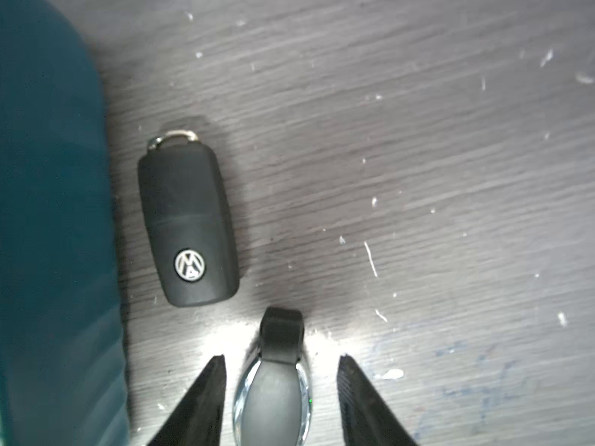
Prompt: Give me the depth of the surface at x=183, y=236. I need it in cm.
Response: 10.1 centimeters

Prompt: I want to know how far the surface at x=343, y=198 is from the camera. I need it in cm.
Response: 11.4 centimeters

Prompt: Say the depth of the surface at x=560, y=229. I need it in cm.
Response: 11.3 centimeters

